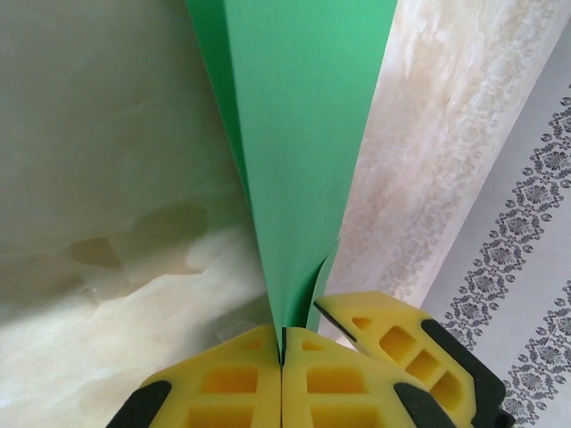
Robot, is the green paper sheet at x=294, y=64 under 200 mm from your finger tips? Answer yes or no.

yes

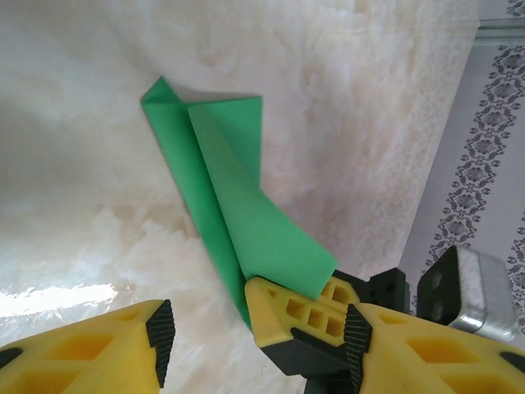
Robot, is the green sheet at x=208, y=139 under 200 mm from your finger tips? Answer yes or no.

yes

